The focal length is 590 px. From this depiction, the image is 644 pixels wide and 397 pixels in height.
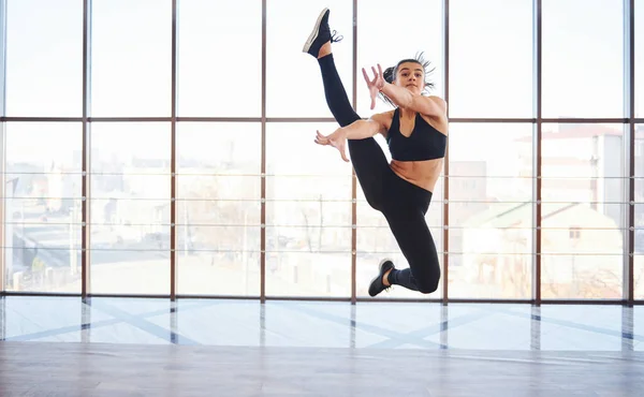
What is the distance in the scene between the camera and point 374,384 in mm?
3352

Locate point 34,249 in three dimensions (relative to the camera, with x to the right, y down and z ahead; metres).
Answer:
(-2.86, 0.51, 5.91)

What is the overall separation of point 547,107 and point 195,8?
3.52 m

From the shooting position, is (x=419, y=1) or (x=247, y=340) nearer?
(x=247, y=340)

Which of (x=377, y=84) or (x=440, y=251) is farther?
(x=440, y=251)

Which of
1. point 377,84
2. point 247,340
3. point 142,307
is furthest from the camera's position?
point 142,307

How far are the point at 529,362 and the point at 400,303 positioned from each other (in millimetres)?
2028

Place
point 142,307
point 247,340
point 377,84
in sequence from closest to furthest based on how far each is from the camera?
point 377,84 < point 247,340 < point 142,307

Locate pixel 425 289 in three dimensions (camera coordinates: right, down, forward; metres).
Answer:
(0.48, 0.42, 2.75)

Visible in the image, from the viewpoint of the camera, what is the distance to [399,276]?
9.62 ft

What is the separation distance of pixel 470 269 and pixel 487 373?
7.46 ft

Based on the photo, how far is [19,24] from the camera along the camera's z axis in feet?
19.1

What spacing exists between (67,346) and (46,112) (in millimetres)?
2711

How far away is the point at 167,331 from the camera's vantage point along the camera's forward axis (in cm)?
463

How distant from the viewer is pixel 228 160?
19.0ft

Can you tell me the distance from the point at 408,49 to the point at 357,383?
3.45m

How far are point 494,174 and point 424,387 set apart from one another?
9.69 ft

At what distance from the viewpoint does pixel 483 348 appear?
420cm

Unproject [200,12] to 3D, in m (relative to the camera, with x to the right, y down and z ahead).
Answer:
(-1.18, -1.80, 5.72)

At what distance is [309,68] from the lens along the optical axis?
5715 millimetres

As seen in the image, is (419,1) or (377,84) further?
(419,1)

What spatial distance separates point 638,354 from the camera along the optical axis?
13.3ft

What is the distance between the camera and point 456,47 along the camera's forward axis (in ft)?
18.5
